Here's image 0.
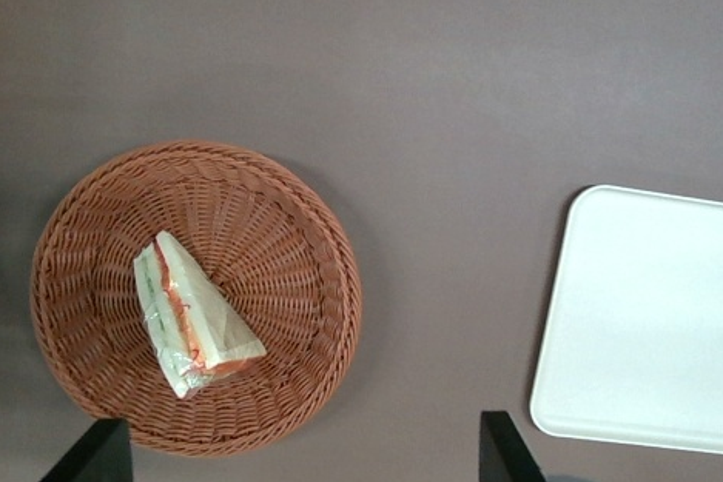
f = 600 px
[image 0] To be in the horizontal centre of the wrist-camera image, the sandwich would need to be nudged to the right.
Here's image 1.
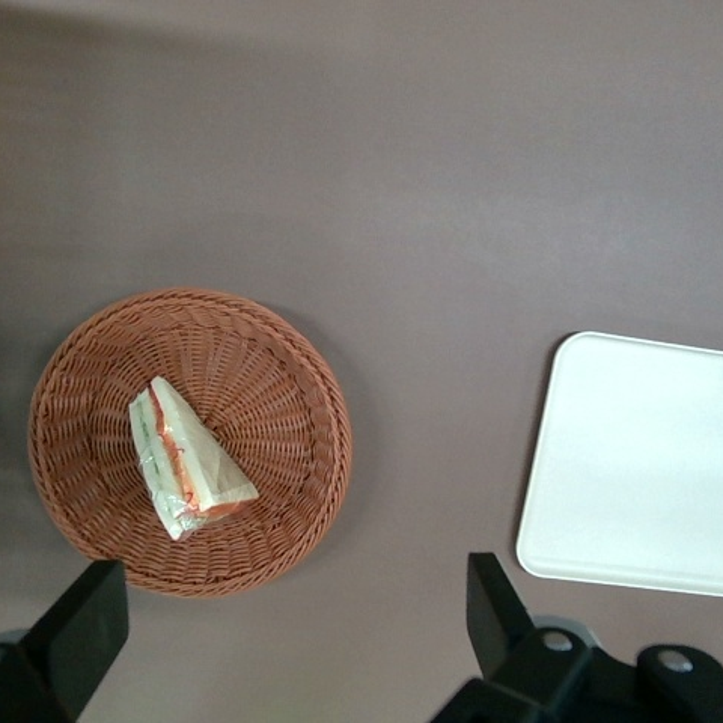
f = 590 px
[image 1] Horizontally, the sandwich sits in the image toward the left.
